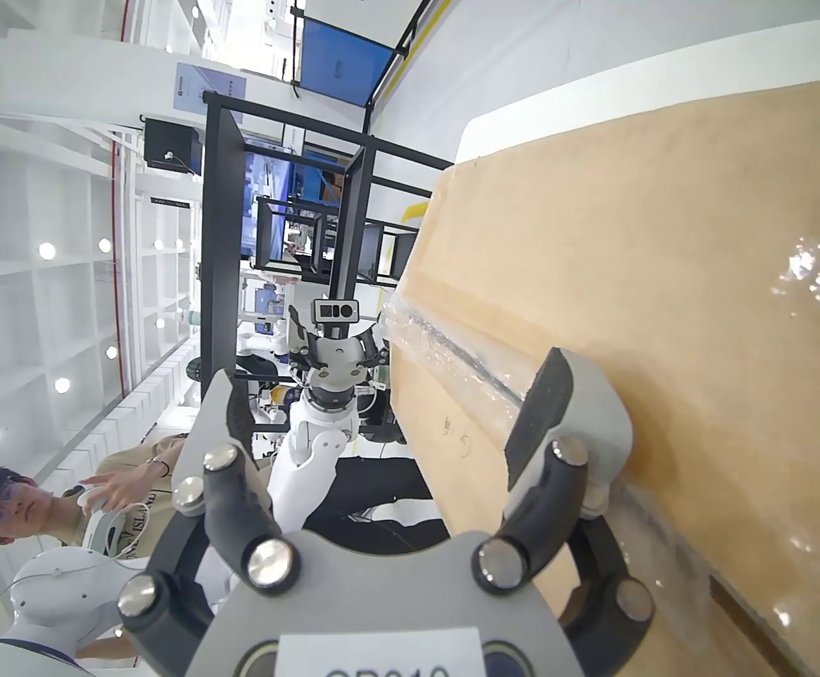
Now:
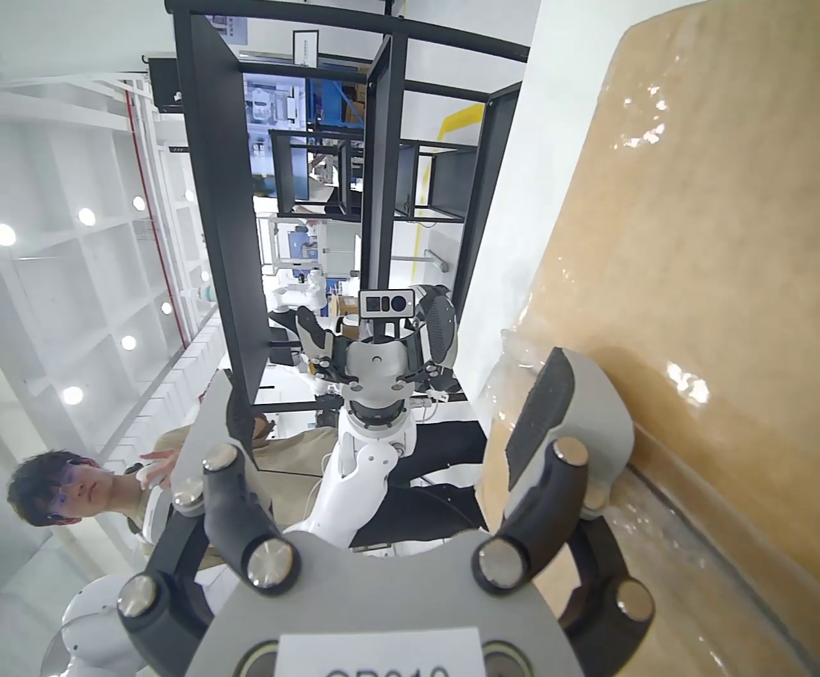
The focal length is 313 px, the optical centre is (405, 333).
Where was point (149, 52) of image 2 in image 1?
[147, 113]
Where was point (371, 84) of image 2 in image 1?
[348, 175]
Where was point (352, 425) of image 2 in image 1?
[311, 412]
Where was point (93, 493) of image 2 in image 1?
[30, 512]
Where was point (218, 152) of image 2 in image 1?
[222, 208]
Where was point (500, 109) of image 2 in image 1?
hidden
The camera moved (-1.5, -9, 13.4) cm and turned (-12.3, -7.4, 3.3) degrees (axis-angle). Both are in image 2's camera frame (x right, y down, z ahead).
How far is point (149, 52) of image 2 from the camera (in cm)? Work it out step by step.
Match in image 1: (147, 113)
Lens distortion: too large to triangulate
Depth ≈ 260.8 cm
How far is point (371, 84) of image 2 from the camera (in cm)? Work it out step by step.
Match in image 1: (348, 175)
Lens distortion: too large to triangulate
Depth ≈ 69.6 cm
